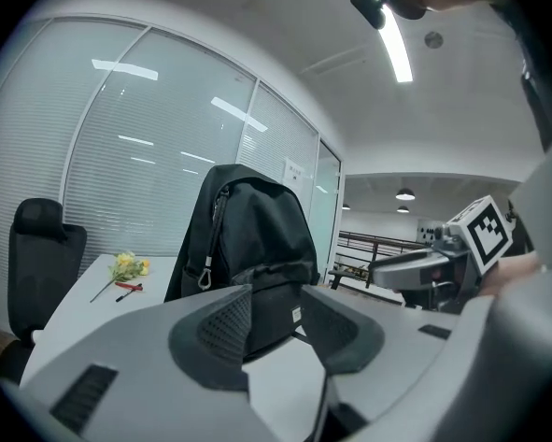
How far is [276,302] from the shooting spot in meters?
0.288

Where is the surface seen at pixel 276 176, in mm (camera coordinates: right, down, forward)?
(0, -428, 1305)

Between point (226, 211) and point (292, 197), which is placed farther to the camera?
point (292, 197)

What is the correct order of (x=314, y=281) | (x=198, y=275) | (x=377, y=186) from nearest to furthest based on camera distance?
(x=198, y=275) → (x=314, y=281) → (x=377, y=186)

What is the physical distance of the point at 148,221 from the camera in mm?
644

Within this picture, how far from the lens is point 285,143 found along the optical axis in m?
1.344

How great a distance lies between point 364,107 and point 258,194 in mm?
3110

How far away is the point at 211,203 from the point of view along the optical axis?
0.809 ft

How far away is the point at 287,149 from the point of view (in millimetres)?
1372

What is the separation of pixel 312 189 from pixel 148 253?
69.01 inches

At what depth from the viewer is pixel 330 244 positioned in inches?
97.95

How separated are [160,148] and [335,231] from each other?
8.874ft

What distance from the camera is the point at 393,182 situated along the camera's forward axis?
279.7cm

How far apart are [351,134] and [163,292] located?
3.469 metres

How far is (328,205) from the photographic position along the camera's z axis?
2246mm

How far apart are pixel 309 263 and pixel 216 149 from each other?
0.950 meters

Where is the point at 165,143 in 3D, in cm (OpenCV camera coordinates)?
(-65.5, -46.2, 64.6)

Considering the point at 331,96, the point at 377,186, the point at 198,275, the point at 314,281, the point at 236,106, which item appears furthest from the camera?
the point at 377,186

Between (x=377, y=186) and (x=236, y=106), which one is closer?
(x=236, y=106)

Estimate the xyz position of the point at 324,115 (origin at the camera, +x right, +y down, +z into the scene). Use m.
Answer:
(0.761, -1.645, 1.829)

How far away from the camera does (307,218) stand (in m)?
1.748

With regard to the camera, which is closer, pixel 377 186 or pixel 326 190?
pixel 326 190

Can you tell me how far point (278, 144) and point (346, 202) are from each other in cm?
329.8
